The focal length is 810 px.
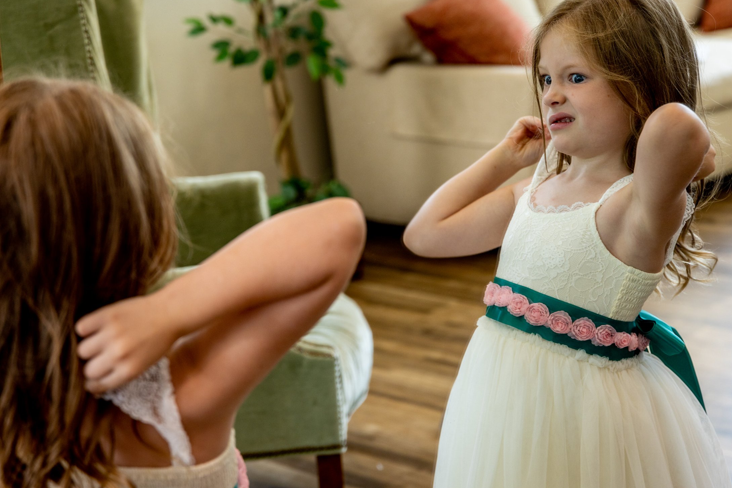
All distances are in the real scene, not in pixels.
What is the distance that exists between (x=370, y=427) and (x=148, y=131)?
1.40 metres

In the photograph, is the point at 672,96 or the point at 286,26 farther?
the point at 286,26

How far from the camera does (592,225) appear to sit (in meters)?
0.99

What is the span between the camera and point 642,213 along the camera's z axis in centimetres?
89

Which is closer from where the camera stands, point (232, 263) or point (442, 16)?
point (232, 263)

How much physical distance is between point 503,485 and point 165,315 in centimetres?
56

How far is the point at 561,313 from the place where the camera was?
1023 mm

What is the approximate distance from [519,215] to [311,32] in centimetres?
203

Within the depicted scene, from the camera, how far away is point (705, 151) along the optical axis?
0.81 m

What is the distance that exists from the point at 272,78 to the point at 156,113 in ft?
2.79

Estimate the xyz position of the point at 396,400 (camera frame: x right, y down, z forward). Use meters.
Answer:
(0.08, 0.41, 2.12)

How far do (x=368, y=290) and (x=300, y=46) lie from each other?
3.80 feet

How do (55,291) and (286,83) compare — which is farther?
(286,83)

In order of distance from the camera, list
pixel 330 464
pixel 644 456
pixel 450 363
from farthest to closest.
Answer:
pixel 450 363, pixel 330 464, pixel 644 456

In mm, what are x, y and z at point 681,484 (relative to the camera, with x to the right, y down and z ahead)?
(390, 298, 997)

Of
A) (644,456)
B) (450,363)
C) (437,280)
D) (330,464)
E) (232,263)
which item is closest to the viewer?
(232,263)

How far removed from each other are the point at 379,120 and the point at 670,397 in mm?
2332

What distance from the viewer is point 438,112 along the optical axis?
3.05 meters

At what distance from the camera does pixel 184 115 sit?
3096 millimetres

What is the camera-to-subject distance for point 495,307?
109 cm

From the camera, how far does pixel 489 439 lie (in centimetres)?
105

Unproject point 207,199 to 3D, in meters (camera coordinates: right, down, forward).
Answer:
(-0.36, -0.10, 1.86)

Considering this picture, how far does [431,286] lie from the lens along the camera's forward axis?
2855mm
